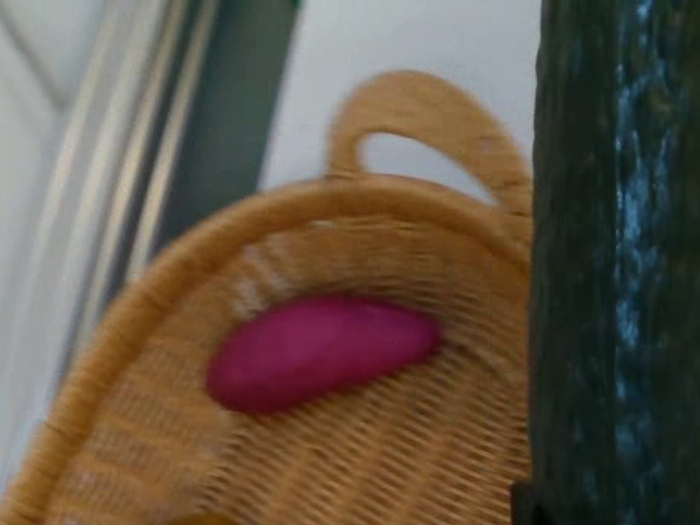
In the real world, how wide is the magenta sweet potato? approx. 44 millimetres
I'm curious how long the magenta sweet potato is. approx. 107 millimetres
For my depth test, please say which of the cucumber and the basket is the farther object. the basket
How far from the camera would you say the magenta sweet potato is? approx. 414 millimetres
